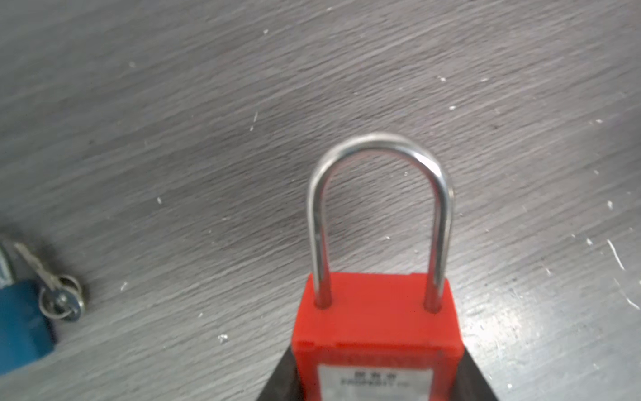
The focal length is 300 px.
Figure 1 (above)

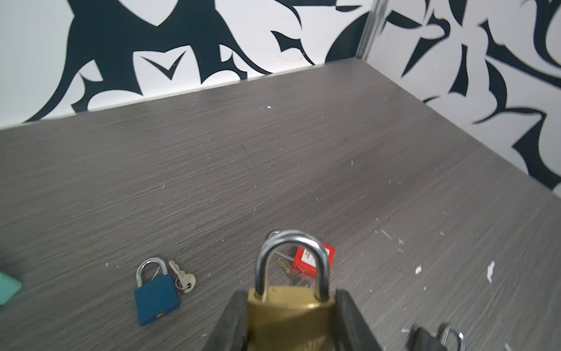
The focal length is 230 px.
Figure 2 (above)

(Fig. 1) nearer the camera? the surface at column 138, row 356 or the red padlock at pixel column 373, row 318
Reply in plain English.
the red padlock at pixel column 373, row 318

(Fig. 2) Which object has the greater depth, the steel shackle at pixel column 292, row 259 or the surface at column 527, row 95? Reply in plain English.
It would be the surface at column 527, row 95.

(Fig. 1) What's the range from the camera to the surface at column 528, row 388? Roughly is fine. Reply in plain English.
That's 148 mm.

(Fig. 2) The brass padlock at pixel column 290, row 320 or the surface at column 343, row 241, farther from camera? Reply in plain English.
My answer is the surface at column 343, row 241.

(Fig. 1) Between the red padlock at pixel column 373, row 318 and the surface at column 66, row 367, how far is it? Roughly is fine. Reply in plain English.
Roughly 177 mm in a straight line.

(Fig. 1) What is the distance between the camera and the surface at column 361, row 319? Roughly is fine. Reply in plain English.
74 mm, roughly.

